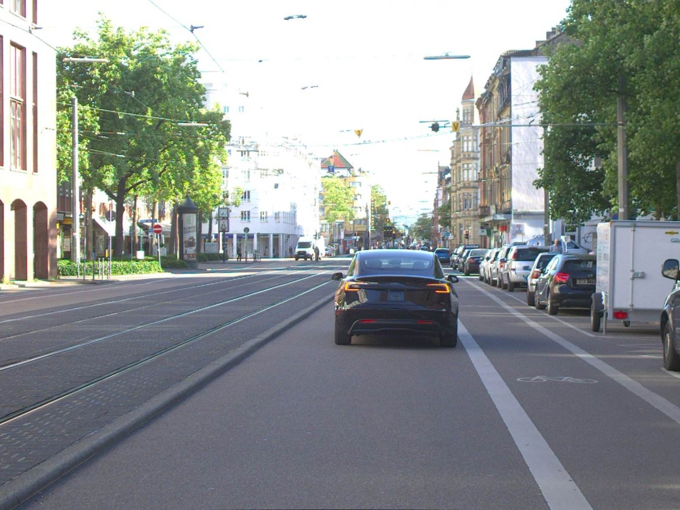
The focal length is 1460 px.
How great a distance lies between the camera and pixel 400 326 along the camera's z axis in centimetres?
2047

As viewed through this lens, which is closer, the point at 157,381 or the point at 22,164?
the point at 157,381

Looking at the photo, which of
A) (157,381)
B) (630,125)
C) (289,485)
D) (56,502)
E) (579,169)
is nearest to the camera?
(56,502)

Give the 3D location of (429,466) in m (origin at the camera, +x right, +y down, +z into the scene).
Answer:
(0.63, 1.48, 10.32)

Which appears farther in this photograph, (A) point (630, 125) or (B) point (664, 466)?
(A) point (630, 125)

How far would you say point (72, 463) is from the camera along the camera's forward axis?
9.67 m

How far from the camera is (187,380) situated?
15.7 m

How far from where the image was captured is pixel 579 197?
65659 mm

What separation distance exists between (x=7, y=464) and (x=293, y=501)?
2050mm

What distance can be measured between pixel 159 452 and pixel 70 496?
1865 mm

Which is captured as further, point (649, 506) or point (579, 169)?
point (579, 169)

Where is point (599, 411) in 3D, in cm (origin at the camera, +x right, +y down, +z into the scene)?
(250, 150, 1408)

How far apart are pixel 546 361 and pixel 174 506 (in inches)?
488

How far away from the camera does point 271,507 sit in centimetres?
866

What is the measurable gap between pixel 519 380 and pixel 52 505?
9609mm

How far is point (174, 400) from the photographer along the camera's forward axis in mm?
13578

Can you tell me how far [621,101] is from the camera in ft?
163

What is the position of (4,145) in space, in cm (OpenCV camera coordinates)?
(-1388, -451, 6006)

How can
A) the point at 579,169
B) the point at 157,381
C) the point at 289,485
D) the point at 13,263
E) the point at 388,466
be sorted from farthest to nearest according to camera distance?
the point at 579,169
the point at 13,263
the point at 157,381
the point at 388,466
the point at 289,485

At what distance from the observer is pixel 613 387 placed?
54.7 ft

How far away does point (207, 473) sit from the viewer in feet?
32.0

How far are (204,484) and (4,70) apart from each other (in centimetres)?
5334

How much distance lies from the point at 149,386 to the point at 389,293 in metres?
6.27
